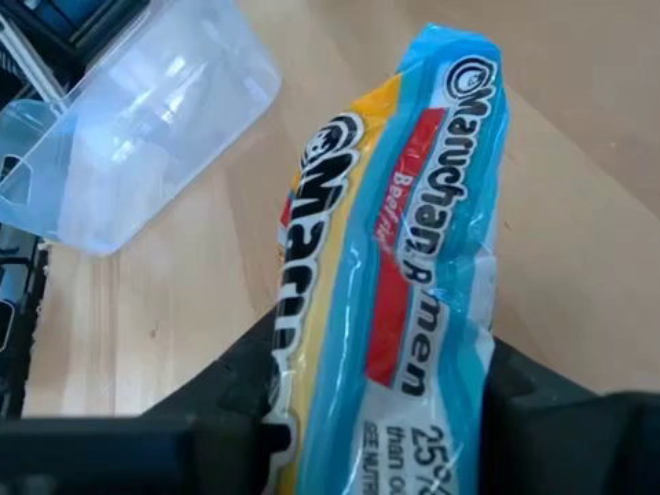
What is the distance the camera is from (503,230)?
0.495ft

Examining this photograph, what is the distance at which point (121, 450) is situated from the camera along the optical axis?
33 millimetres

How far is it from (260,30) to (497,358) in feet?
1.049

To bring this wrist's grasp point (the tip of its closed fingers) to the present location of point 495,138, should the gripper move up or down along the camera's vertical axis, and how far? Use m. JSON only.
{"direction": "up", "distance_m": 0.038}

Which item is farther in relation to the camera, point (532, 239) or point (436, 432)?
point (532, 239)

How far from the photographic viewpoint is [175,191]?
0.896 feet

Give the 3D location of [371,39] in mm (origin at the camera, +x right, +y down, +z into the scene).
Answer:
(23, -114, 245)

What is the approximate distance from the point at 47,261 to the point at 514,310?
1.200ft

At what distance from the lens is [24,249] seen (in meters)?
0.385

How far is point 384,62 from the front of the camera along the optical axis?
0.753 ft

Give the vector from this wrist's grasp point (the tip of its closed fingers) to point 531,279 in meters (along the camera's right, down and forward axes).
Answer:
(0.057, -0.009, 0.029)

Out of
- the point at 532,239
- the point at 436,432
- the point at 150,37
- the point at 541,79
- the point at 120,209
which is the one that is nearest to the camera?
the point at 436,432

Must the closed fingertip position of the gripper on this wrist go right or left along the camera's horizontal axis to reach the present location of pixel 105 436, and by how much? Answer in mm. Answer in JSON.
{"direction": "left", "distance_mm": 22}

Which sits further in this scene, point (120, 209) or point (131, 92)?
point (120, 209)

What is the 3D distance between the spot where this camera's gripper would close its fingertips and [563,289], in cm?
6.7

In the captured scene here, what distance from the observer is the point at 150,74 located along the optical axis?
0.719 feet

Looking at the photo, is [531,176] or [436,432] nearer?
[436,432]

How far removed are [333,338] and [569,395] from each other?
0.033m

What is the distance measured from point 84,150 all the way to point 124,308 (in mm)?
93

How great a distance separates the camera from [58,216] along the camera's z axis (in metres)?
0.252

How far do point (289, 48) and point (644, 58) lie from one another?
7.98 inches

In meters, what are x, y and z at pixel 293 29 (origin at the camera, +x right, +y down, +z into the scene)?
(-0.025, -0.148, 0.300)

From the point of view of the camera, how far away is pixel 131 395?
8.53 inches

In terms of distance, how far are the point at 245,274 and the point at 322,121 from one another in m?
0.090

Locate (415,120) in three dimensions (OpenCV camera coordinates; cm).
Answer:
(1.6, -2.4, 8.4)

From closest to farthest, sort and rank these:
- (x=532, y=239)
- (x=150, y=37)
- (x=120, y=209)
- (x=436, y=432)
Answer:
1. (x=436, y=432)
2. (x=532, y=239)
3. (x=150, y=37)
4. (x=120, y=209)

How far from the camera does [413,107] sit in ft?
0.280
